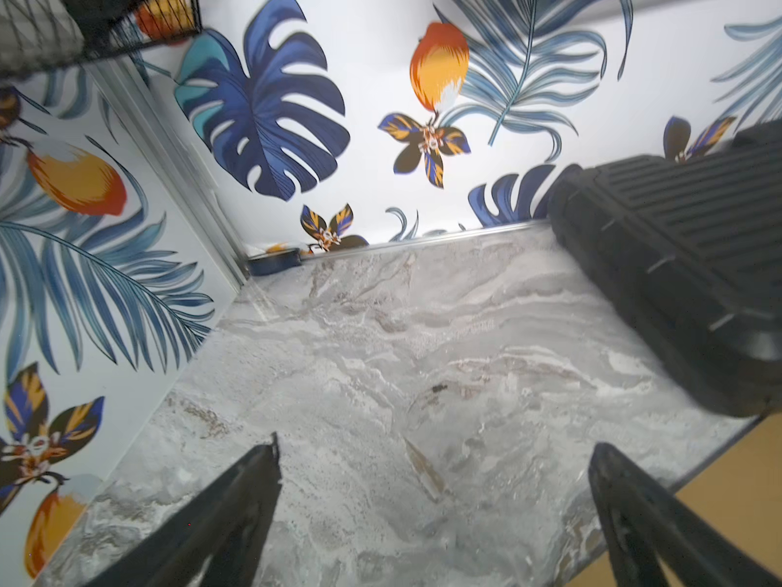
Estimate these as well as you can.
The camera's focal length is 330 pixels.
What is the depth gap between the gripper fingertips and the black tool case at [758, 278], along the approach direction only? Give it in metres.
around 0.137 m

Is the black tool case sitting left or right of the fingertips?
right

